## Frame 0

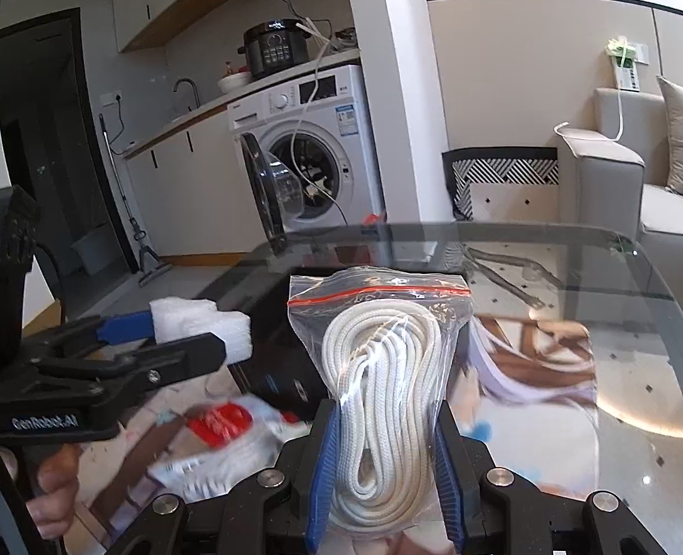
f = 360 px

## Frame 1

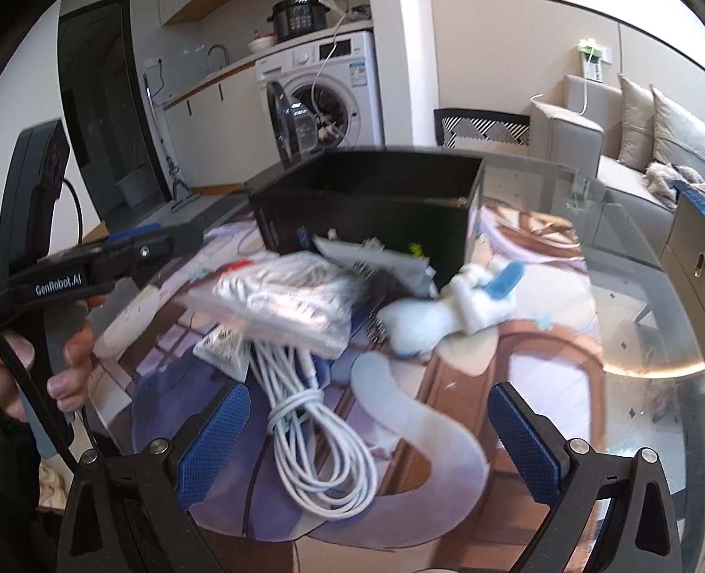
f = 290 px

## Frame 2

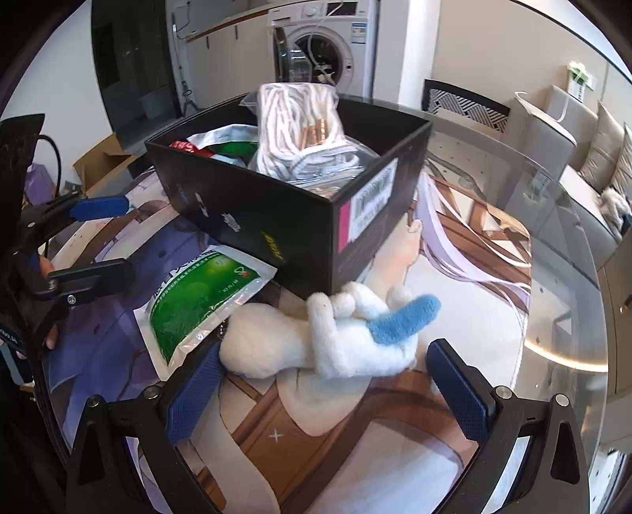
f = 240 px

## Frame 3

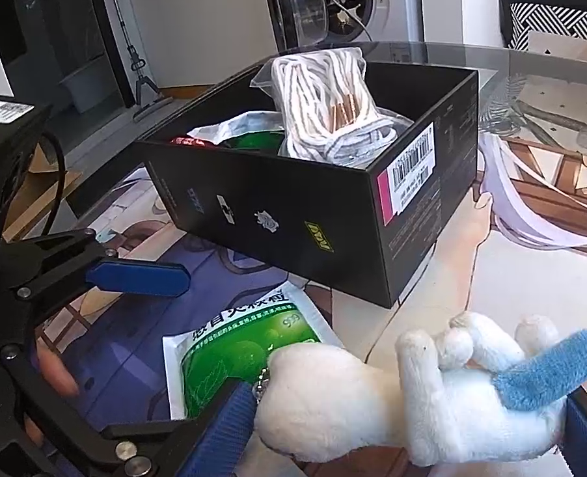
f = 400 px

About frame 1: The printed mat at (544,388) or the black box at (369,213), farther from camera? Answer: the black box
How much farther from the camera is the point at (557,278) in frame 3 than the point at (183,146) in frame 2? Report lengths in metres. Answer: 0.03 meters
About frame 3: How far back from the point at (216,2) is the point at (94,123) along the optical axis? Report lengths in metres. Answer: 0.77 meters
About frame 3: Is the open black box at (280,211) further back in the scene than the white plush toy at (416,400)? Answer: yes
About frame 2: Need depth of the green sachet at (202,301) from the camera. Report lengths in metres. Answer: 0.11 meters
